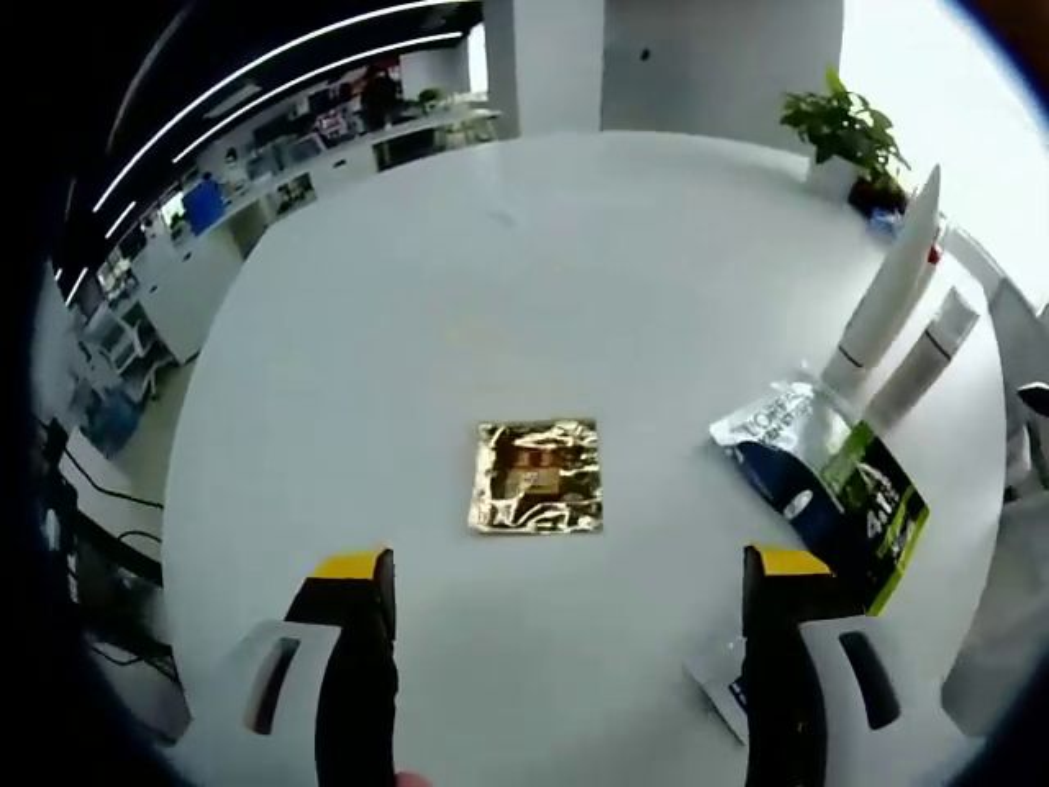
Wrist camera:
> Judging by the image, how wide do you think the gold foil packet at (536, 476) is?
6.3 centimeters
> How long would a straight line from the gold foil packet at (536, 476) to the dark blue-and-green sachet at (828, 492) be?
16.6 centimeters
